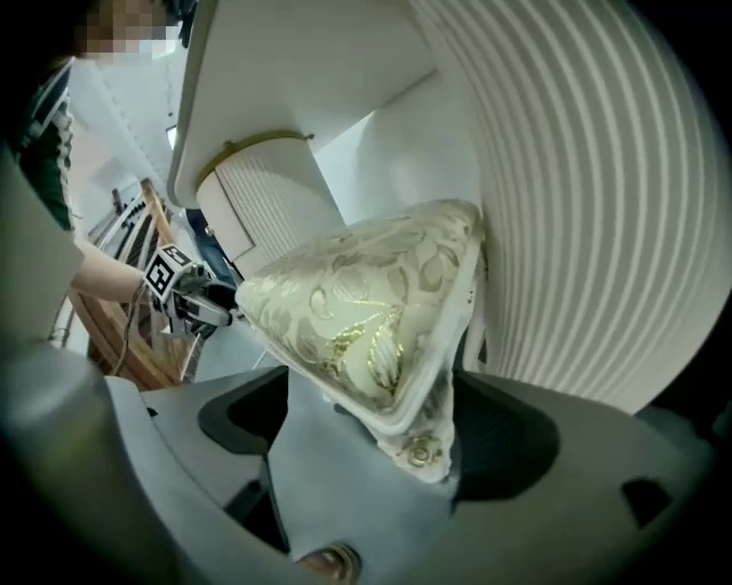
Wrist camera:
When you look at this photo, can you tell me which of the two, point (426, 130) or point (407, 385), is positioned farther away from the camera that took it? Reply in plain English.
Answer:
The farther one is point (426, 130).
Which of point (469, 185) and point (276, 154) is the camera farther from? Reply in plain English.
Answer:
My answer is point (469, 185).
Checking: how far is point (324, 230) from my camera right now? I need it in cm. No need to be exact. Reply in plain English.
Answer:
It's roughly 47 cm from the lens.
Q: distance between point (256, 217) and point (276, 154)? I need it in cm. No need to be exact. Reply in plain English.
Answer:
My estimate is 17 cm.
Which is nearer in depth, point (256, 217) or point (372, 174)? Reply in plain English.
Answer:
Point (256, 217) is nearer the lens.
